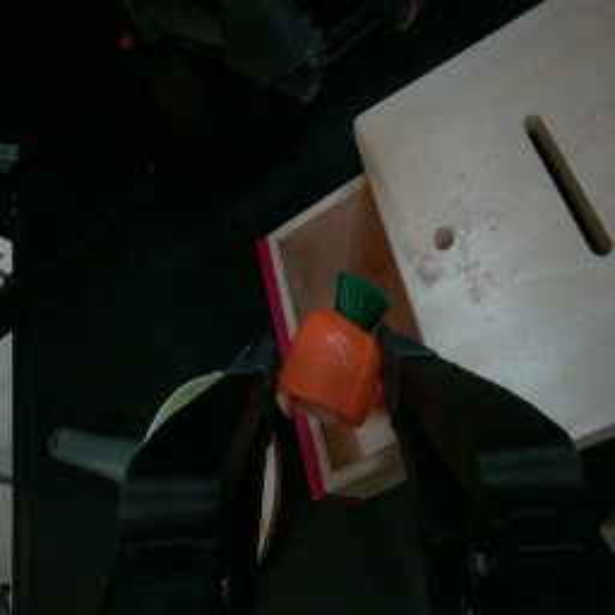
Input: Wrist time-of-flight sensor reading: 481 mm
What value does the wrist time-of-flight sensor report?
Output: The wrist time-of-flight sensor reports 481 mm.
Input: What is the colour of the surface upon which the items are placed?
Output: The items are placed upon a black surface.
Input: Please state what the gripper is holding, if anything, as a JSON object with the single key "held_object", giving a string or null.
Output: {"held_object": "orange toy carrot with a green top"}
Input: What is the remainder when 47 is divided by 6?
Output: Five
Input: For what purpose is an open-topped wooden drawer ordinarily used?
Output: Storing small items
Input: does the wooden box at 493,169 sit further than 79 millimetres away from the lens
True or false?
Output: true
